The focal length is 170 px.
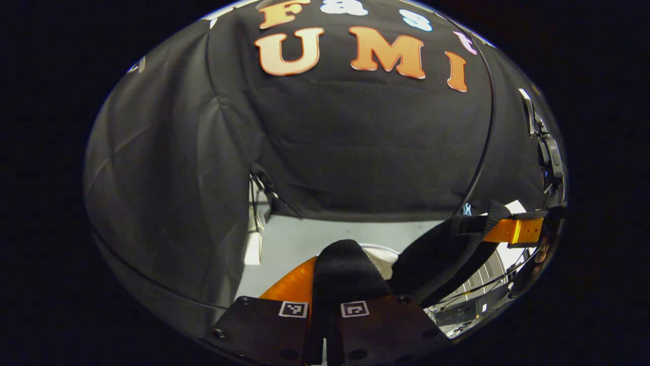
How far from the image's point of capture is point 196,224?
57.0cm

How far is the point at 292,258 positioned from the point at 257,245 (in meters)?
0.284

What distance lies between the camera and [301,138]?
835mm

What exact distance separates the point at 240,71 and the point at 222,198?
0.758 m

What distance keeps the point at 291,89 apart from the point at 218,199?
71.8cm

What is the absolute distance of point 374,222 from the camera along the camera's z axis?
1256 millimetres

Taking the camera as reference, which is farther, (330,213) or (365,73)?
(330,213)

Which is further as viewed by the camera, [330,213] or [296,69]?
[330,213]

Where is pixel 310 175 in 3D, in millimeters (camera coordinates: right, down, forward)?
(-83, -66, 1010)

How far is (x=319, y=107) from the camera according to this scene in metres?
0.706

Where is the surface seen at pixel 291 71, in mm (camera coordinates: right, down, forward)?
(-139, -545, 525)

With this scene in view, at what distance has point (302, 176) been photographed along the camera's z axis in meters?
1.026

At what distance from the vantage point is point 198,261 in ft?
1.754

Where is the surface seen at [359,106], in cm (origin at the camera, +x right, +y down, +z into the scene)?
(16.9, -41.5, 66.9)

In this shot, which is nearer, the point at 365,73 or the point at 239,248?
the point at 365,73

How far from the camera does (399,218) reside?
113.2 centimetres

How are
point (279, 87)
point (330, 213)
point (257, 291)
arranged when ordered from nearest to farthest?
point (279, 87) < point (257, 291) < point (330, 213)

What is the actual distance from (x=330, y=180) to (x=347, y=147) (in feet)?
0.919

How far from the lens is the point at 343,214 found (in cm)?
121.9

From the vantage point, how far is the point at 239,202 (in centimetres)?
88.4

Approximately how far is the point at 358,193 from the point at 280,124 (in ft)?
2.245

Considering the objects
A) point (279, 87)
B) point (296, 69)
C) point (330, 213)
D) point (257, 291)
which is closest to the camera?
point (296, 69)

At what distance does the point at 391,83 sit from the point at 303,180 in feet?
2.703
